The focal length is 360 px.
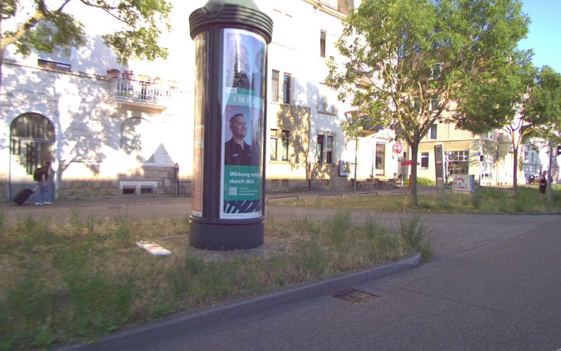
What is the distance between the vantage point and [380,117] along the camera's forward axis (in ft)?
61.0

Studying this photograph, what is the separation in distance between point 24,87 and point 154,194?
6.50 metres

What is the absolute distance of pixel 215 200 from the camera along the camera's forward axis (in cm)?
668

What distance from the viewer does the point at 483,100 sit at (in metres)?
13.3

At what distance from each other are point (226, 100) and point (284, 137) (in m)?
15.7

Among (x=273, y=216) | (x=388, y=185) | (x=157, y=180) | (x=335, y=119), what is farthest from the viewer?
(x=388, y=185)

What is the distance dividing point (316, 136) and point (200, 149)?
693 inches

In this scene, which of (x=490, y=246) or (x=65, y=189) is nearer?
(x=490, y=246)

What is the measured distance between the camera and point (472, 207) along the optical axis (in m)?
14.9

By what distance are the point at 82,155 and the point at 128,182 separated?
2.18 m

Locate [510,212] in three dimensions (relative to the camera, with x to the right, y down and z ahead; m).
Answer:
(8.96, 1.40, 14.52)

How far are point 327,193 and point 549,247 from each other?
14142 millimetres

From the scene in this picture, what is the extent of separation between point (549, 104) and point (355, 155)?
11.6 metres

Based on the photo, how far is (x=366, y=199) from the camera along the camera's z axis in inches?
695

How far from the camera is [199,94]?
22.6ft

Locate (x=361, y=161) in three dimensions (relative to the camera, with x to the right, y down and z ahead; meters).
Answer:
(5.97, -1.00, 27.19)

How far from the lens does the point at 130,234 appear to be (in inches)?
290

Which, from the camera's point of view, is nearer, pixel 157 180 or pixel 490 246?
pixel 490 246

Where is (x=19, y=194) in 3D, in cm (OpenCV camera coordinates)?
(-929, 64, 1257)

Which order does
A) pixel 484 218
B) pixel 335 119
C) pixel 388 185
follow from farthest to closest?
pixel 388 185
pixel 335 119
pixel 484 218

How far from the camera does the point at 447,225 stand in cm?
1066

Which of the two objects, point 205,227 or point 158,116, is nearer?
point 205,227

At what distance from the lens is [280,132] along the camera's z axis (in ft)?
71.0
